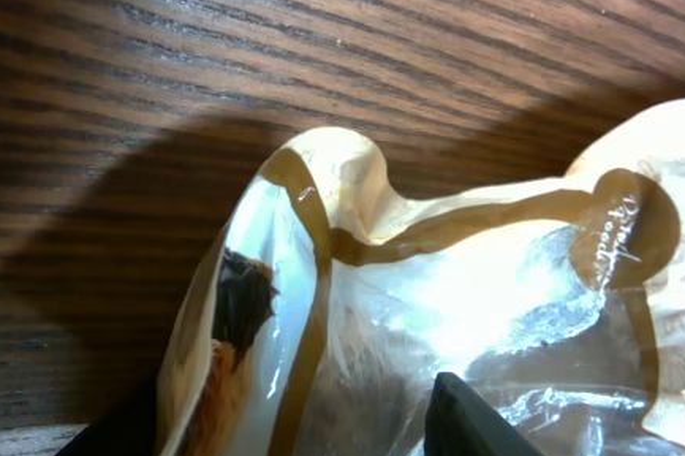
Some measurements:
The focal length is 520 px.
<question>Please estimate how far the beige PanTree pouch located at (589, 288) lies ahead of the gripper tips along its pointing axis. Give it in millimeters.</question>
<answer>23</answer>
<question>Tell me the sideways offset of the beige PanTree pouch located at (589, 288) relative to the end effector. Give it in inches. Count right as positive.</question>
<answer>2.6</answer>
